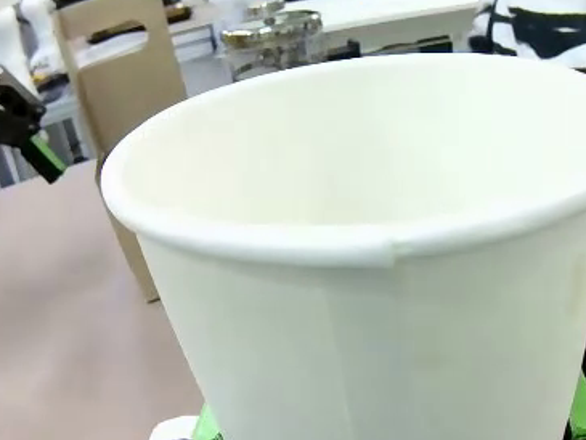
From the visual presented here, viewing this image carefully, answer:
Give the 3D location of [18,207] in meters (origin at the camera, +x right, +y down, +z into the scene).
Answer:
(-0.351, -0.014, 0.690)

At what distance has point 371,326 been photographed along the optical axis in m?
0.067

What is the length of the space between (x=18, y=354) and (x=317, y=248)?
425mm

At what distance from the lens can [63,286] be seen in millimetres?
490

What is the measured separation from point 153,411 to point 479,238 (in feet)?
1.029

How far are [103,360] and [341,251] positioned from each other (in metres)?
0.366

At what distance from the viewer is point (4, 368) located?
15.75 inches

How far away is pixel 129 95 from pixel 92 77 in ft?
0.116

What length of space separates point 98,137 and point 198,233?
411 millimetres

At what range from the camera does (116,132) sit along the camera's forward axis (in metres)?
0.461

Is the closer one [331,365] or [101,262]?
[331,365]

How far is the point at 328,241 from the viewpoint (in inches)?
2.46

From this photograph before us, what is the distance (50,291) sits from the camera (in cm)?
48.6

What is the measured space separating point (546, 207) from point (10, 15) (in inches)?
82.29

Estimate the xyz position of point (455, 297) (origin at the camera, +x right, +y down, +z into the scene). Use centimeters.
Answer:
(1.9, 0.9, 6.5)

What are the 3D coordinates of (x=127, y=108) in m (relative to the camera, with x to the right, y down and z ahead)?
(-0.135, -0.089, 0.457)

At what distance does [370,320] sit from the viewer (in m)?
0.067

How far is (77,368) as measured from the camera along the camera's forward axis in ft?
1.262

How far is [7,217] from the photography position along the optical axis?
0.666 meters
